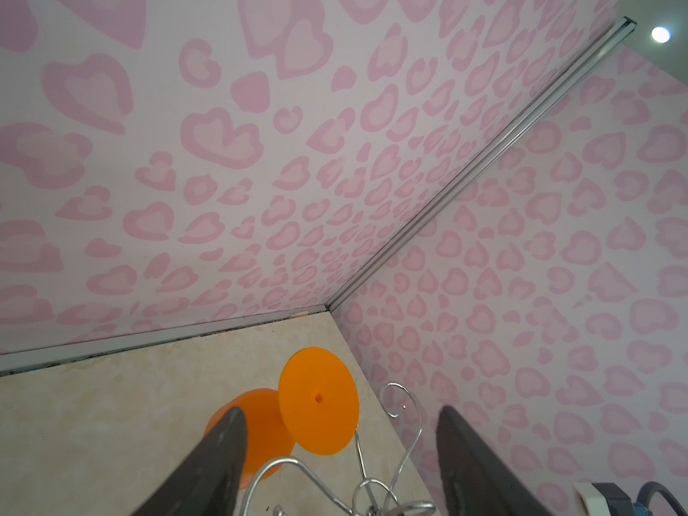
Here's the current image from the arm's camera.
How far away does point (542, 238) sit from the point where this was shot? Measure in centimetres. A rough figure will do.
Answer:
about 69 cm
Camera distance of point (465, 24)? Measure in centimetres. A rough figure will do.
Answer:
about 42 cm
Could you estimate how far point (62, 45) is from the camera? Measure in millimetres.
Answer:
about 209 mm
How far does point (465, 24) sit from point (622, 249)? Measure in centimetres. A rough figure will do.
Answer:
about 55 cm
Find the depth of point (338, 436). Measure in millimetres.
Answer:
about 223 mm
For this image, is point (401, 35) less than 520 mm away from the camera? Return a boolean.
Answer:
true
